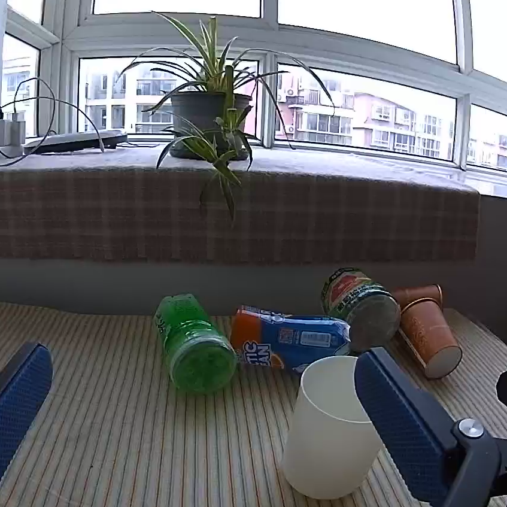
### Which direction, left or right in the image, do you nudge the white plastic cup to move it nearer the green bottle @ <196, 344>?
Left.

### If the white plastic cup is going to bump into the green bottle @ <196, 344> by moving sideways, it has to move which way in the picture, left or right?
Left.

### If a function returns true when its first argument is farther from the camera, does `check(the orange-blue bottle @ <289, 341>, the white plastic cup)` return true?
Yes.

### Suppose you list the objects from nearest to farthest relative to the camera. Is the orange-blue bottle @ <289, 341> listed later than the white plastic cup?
Yes.

